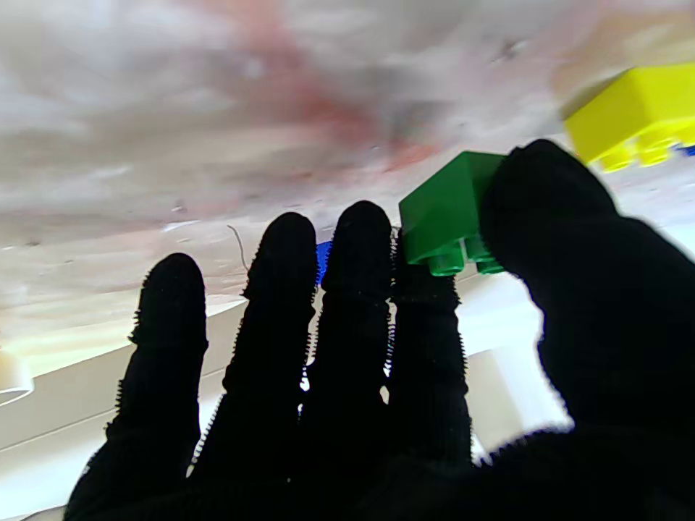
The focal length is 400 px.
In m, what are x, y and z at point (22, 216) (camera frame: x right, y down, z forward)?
(-0.112, -0.015, 0.130)

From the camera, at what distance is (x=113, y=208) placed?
0.139m

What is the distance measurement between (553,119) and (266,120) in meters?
0.107

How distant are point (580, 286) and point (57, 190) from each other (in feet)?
0.464

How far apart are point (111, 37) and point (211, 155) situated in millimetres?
50

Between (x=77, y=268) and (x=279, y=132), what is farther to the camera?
(x=77, y=268)

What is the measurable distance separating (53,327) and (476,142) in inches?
15.71

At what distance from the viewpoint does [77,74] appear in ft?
0.251

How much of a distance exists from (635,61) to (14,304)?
34.4 cm

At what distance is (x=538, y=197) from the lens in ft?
0.260

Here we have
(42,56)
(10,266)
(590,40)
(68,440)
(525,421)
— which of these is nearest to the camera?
(42,56)

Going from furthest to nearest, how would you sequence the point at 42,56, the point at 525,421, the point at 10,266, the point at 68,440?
1. the point at 525,421
2. the point at 68,440
3. the point at 10,266
4. the point at 42,56

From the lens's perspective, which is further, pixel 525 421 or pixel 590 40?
pixel 525 421

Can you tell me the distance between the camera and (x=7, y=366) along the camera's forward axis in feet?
1.270

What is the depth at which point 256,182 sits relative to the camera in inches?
5.72

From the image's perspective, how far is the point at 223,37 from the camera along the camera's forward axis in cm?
7.7

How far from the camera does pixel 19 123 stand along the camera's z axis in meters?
0.086

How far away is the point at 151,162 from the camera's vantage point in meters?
0.115

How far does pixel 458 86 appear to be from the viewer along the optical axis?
11.3 cm

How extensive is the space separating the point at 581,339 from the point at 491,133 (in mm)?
107

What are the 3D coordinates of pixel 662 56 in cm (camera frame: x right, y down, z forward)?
(9.4, -6.1, 12.1)

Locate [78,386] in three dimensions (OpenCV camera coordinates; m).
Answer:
(-0.274, 0.129, 0.388)

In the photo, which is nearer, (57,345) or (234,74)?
(234,74)
